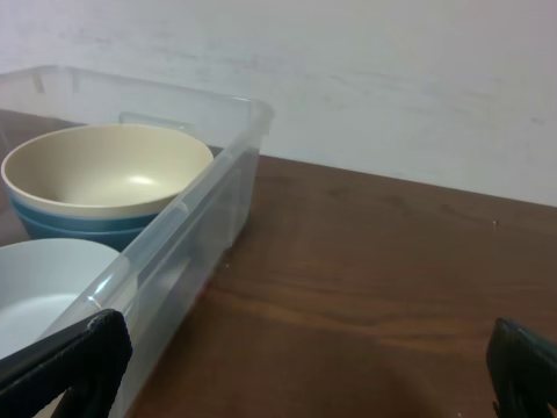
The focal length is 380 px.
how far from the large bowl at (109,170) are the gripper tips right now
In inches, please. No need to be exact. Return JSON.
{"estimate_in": 14}
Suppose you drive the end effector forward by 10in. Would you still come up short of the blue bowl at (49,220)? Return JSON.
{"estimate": false}
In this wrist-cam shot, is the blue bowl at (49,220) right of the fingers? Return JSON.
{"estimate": false}
